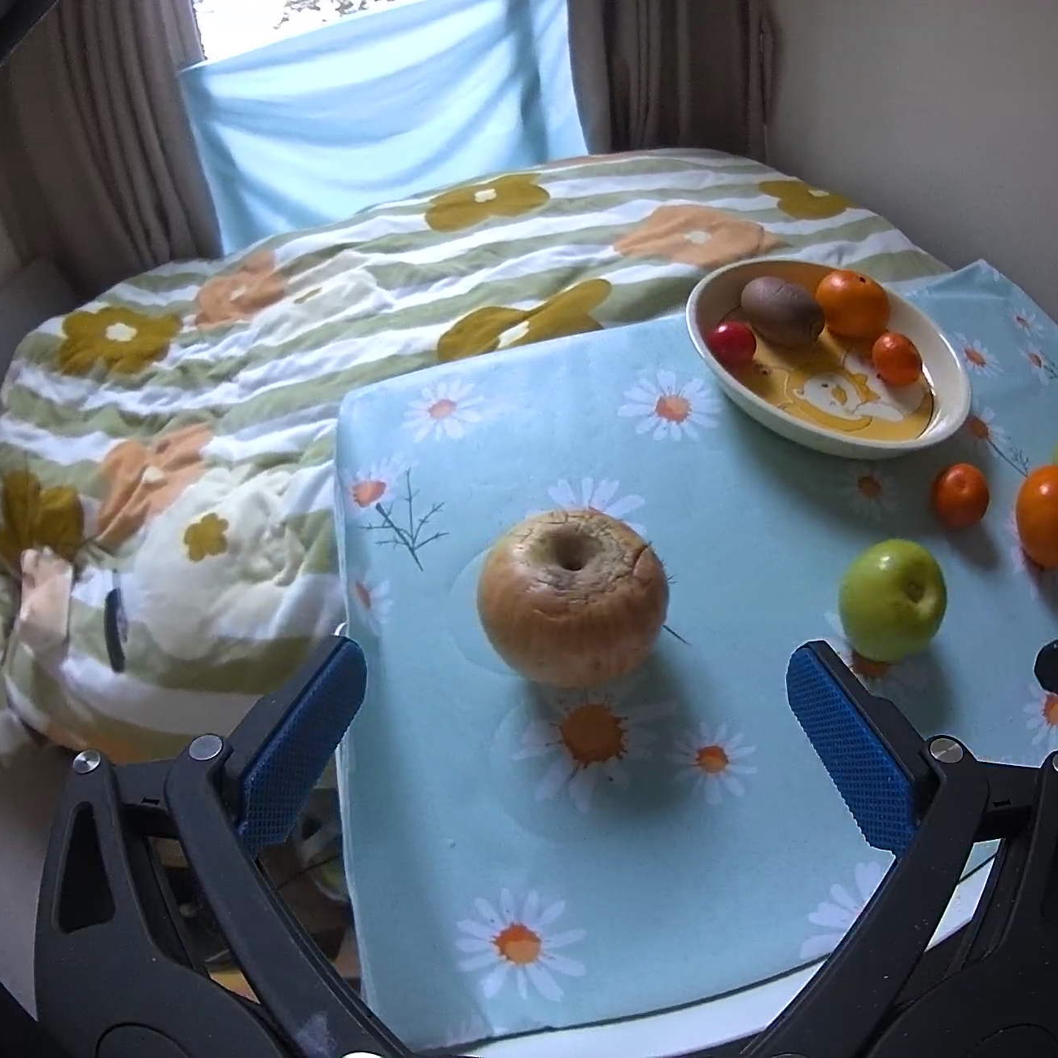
Of the two objects, the green apple at (893, 599) and the wrinkled brown apple at (573, 599), the one with the shorter real length is the green apple.
Relative to the wrinkled brown apple at (573, 599), the cream bowl at (787, 424) in camera depth is farther.
If the cream bowl at (787, 424) were picked up and set down at the wrinkled brown apple at (573, 599), it would have traveled across the image to the left.
With the wrinkled brown apple at (573, 599) as the reference, the green apple at (893, 599) lies to the right in the picture.
The way the wrinkled brown apple at (573, 599) must go, vertically in the frame, to land at the cream bowl at (787, 424) is up.
Vertical direction of the green apple at (893, 599) from the cream bowl at (787, 424) in the frame: down
